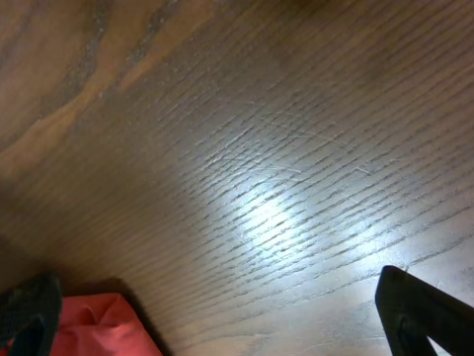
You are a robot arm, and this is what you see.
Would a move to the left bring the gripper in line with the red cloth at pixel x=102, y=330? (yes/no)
yes

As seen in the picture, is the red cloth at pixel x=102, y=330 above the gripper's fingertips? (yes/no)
No.

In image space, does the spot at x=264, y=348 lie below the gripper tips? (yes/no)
Yes.

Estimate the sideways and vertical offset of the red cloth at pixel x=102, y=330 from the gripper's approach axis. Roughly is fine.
It's 8 centimeters to the left and 11 centimeters down in the gripper's frame.

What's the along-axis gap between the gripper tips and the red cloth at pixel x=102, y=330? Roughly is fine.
The red cloth at pixel x=102, y=330 is 8 centimeters ahead.

